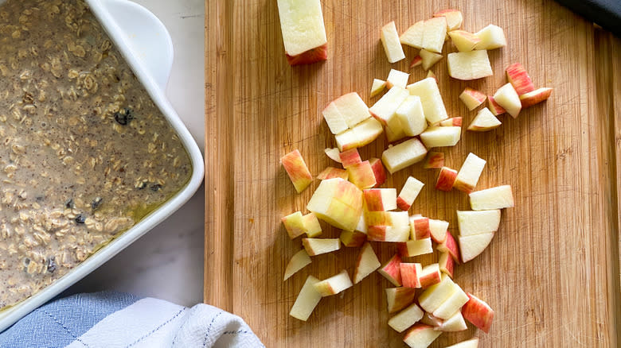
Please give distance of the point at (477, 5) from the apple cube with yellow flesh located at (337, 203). approx 132 mm
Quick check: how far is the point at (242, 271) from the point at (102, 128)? Estimated: 107 mm.
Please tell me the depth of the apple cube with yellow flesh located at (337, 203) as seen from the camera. Somewhere near 346 mm.
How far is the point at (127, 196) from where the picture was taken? Looks like 350 mm.
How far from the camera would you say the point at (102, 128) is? Close to 350 mm.
